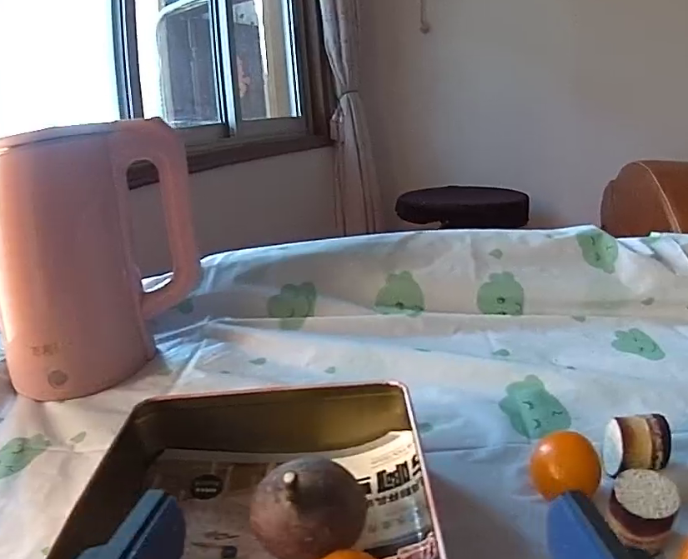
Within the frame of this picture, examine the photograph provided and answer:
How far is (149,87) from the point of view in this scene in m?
1.492

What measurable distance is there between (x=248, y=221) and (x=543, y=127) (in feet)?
4.964

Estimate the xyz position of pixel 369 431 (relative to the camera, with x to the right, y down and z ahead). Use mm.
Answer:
(13, 83, 269)

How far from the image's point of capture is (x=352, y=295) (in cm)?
46.3

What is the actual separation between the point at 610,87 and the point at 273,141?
1625 mm

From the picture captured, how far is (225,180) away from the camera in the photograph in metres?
1.735

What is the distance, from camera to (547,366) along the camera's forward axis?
343mm

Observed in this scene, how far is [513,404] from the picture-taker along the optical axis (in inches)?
12.00

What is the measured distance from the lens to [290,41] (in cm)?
219.2

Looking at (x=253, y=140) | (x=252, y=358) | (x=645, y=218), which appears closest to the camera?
(x=252, y=358)

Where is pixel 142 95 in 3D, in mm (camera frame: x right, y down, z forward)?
(-606, -576, 1398)

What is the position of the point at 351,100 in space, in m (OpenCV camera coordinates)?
(0.030, -0.860, 2.334)

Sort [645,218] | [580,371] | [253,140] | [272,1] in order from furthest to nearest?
[272,1] > [253,140] > [645,218] > [580,371]

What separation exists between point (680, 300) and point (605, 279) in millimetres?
82

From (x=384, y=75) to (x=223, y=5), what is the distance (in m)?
1.058

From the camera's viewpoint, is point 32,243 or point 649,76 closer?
point 32,243

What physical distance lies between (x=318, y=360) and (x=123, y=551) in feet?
1.001

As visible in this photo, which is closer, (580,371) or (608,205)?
(580,371)

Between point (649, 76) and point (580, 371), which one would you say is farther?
point (649, 76)

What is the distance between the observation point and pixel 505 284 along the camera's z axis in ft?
1.473

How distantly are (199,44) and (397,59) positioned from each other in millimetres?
1146

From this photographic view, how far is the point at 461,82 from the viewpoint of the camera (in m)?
2.413

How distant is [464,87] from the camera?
2.419m
